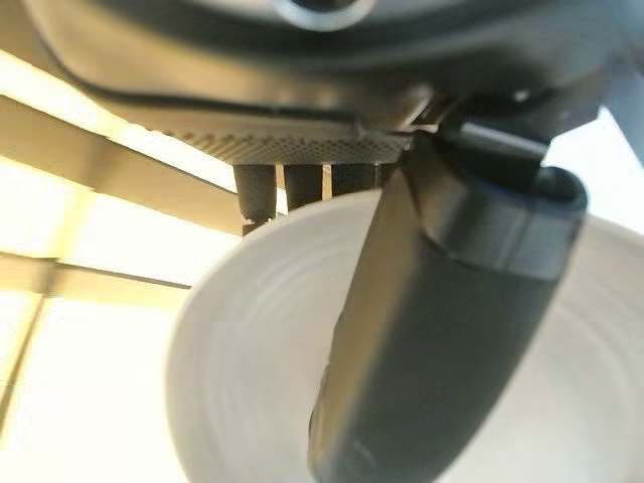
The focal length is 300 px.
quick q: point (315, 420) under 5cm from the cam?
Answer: nope
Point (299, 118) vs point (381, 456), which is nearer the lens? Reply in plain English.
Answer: Comparing how far point (299, 118) and point (381, 456) are from the camera, the nearer is point (299, 118).
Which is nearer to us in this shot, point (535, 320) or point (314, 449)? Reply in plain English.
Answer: Comparing how far point (535, 320) and point (314, 449) are from the camera, the nearer is point (535, 320).
